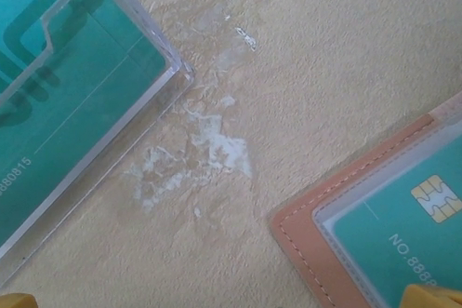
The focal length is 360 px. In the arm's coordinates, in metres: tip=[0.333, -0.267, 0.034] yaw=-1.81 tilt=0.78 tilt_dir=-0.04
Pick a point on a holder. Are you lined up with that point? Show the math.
Holder: at (338, 268)
Spot straight below the gripper: (226, 302)
Gap right in the image ≈ 0.034 m
Gap up in the image ≈ 0.009 m
Image right, in the arm's axes = (cos(yaw), sin(yaw)) = (cos(-1.81), sin(-1.81)) = (-0.237, -0.972)
Image up, in the arm's axes = (-sin(yaw), cos(yaw)) = (0.972, -0.237)
Move = gap right × image right + gap up × image up = 0.034 × (-0.237, -0.972) + 0.009 × (0.972, -0.237) = (0.001, -0.035) m
Target = tip + move = (0.333, -0.267) + (0.001, -0.035) = (0.334, -0.302) m
Distance to move = √(0.001² + (-0.035)²) = 0.035 m
Lined up (within 0.02 m)? 0.035 ≥ 0.02, so no
